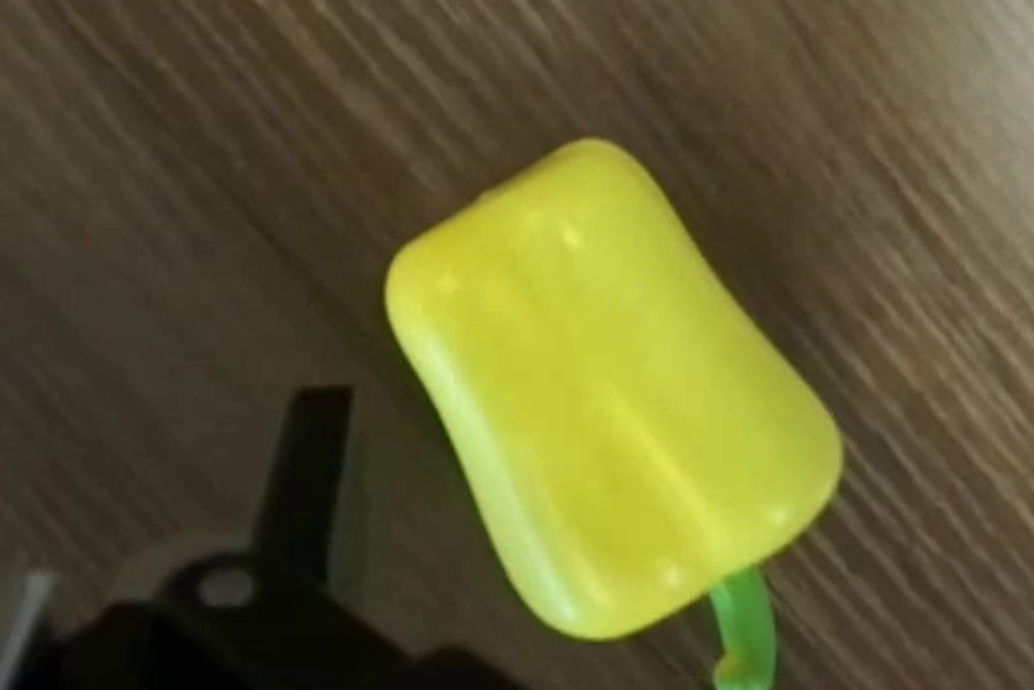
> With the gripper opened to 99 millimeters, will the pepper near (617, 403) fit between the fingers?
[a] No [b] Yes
[b] Yes
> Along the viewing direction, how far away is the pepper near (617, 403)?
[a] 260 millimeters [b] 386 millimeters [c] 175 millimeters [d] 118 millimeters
[c] 175 millimeters
